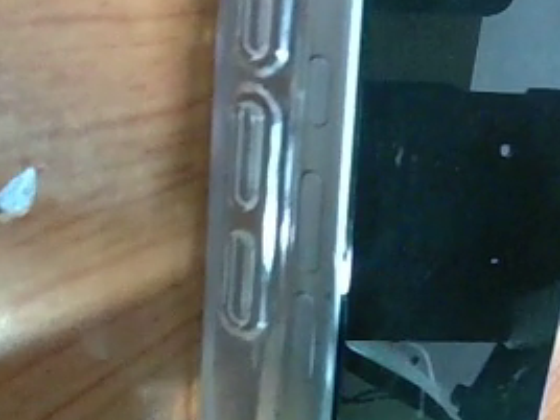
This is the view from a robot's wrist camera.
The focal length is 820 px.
From this vantage point, how far off is point <113, 147>?
A) 0.377 m B) 0.172 m C) 0.078 m D) 0.826 m
C)
What's the range from the camera to point <366, 214>?
A) 0.188 m B) 0.132 m C) 0.093 m D) 0.065 m
C)
Calculate the distance from point <113, 147> to point <366, 214>.
A) 0.030 m B) 0.017 m
A)
Tell me how far into the scene point <494, 322> sits, measured from the camera.
A) 0.034 m B) 0.061 m C) 0.112 m D) 0.203 m
C)
How far does the camera sit from point <464, 232>?
A) 0.173 m B) 0.103 m C) 0.288 m
B)
Checking: how far is point <107, 30> from my camera right now?
A) 0.024 m B) 0.042 m C) 0.014 m D) 0.073 m
D)
What's the depth of point <410, 295> in this frame?
A) 0.102 m B) 0.023 m C) 0.214 m D) 0.049 m
A)
